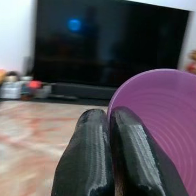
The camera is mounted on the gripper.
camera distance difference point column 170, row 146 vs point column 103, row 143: 7.2 cm
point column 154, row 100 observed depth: 13.1 cm
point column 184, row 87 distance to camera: 12.4 cm
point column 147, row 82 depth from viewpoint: 12.2 cm
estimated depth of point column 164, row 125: 13.8 cm
